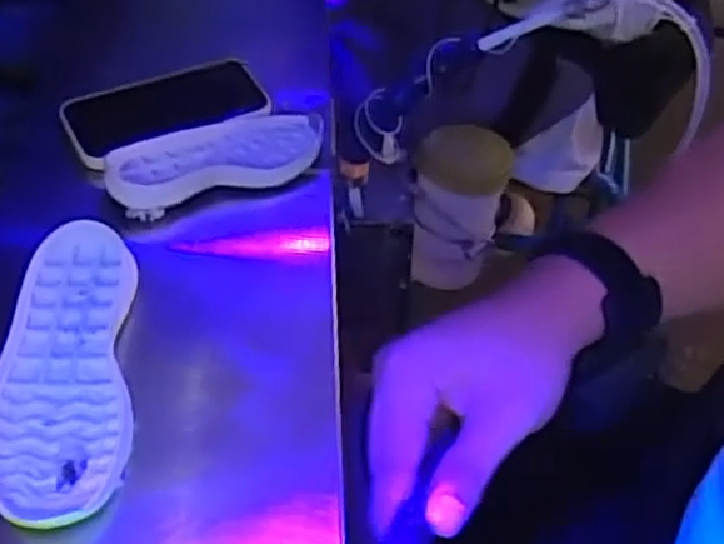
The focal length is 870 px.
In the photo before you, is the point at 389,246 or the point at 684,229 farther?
the point at 389,246

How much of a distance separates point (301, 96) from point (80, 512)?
370mm

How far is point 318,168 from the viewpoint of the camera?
0.65 m

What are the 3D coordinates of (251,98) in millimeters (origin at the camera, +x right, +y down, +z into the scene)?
(-90, -142, 703)

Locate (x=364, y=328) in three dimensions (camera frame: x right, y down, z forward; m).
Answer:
(0.002, 0.051, 0.792)

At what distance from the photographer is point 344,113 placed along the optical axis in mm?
866

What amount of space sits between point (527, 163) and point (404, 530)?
605 millimetres

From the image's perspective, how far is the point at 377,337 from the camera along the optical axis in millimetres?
798

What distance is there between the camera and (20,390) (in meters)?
0.51

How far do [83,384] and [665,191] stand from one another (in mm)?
353

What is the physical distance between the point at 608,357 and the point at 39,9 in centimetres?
64.6

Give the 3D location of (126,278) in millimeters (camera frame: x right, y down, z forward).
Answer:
(-152, 4, 561)

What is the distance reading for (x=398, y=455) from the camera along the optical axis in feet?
1.30

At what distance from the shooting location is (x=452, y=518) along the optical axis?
0.38m

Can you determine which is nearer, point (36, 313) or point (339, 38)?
point (36, 313)

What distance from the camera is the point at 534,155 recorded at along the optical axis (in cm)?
91.7

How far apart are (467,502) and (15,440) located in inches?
10.38

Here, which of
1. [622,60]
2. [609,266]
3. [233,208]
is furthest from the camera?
[622,60]

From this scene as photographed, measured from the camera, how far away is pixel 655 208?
18.92 inches

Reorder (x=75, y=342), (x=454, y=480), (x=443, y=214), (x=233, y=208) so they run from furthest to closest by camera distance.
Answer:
(x=443, y=214) → (x=233, y=208) → (x=75, y=342) → (x=454, y=480)

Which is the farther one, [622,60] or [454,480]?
[622,60]

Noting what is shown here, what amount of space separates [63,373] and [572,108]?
1.921ft

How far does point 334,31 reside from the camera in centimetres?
93.2
